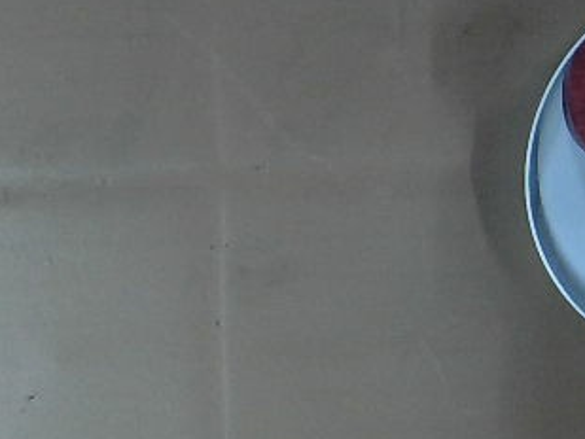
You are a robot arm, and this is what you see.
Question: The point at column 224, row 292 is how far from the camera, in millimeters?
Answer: approx. 428 millimeters

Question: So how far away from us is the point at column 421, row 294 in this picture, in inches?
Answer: approx. 17.3 inches

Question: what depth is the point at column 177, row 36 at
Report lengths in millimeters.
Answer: approx. 415 millimeters

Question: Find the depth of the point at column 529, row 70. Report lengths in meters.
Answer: approx. 0.436 meters

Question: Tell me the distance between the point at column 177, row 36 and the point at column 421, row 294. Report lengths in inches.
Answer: approx. 6.7 inches

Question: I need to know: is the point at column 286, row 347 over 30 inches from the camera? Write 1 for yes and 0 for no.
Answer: 0

